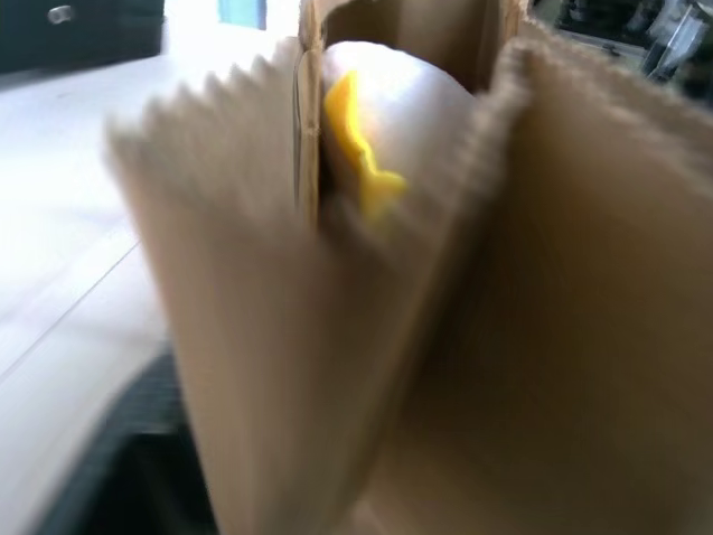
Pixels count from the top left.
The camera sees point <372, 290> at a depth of 6.5 centimetres.
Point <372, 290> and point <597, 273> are 3.2 centimetres apart.
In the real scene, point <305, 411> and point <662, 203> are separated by 5.8 centimetres, point to point.
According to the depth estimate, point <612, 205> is 6.5 centimetres from the camera.
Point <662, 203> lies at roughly 6.2 centimetres from the camera.
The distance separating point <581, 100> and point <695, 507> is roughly 6.2 centimetres.
